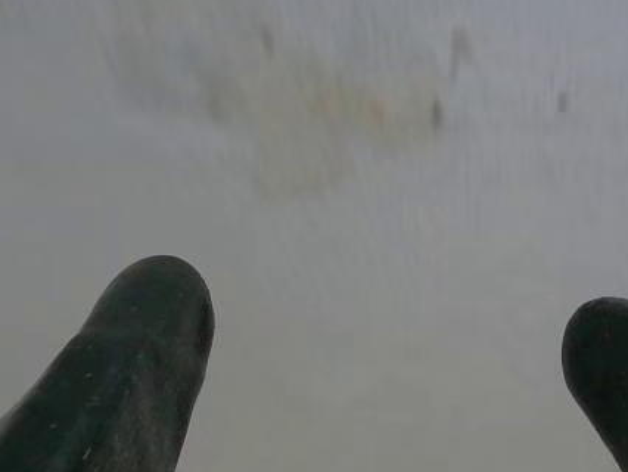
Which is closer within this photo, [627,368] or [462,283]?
[627,368]

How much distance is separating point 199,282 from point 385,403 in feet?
0.681

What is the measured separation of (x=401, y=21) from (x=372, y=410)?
0.580ft

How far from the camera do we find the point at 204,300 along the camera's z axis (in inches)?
3.95

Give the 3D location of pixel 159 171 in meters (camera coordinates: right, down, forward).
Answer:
(-0.053, -0.022, 0.214)

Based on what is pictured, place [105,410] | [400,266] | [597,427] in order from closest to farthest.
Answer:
[105,410] → [597,427] → [400,266]

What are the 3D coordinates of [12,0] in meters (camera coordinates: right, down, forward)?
(-0.086, -0.067, 0.182)

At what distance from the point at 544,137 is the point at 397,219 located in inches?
2.71

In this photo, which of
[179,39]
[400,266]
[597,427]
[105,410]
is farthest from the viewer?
[400,266]

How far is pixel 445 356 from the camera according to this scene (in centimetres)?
28.3

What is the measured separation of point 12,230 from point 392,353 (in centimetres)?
16.2

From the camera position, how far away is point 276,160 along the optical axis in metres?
0.223

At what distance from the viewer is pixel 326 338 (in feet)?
0.860

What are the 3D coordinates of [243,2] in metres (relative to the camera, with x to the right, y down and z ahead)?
(-0.022, -0.074, 0.196)

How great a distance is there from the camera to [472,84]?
225 mm

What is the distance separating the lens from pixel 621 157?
0.254m

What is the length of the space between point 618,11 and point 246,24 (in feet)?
0.458

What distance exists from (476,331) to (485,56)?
0.416 ft

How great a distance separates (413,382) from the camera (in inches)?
11.24

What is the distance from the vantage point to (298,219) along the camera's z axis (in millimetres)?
235

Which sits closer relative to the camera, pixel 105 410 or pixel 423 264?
pixel 105 410

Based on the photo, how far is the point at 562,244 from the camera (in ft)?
0.881

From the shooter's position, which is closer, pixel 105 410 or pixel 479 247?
pixel 105 410
